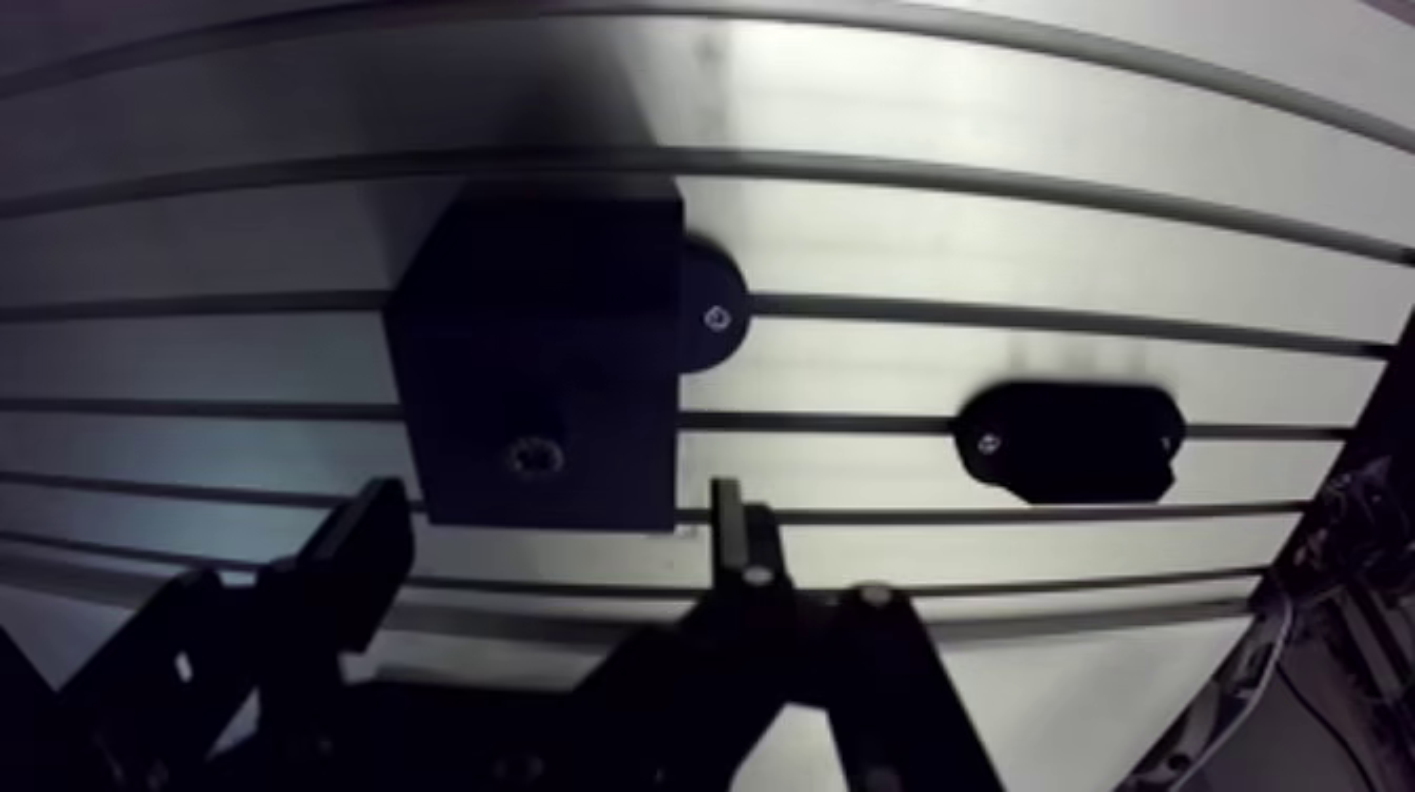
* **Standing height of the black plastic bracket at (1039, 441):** 1.3 inches
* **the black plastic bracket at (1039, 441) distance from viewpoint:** 11.1 inches
